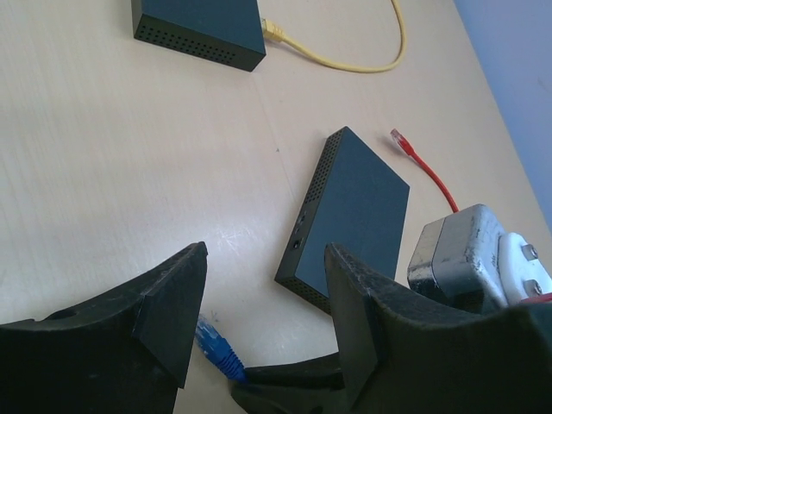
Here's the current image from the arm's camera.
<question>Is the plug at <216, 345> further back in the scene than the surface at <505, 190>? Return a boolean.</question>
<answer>False</answer>
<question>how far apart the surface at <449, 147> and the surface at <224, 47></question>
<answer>They're about 369 mm apart.</answer>
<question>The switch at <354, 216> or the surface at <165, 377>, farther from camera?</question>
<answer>The switch at <354, 216> is farther.</answer>
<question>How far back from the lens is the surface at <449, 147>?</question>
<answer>Somewhere near 486 mm.</answer>
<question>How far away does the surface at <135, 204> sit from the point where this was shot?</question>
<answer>Around 207 mm.</answer>
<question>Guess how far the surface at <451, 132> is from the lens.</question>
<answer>504 mm, roughly.</answer>
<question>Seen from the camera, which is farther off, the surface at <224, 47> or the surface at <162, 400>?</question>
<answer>Probably the surface at <224, 47>.</answer>
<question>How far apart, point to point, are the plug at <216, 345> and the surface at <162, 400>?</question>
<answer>Roughly 109 mm in a straight line.</answer>
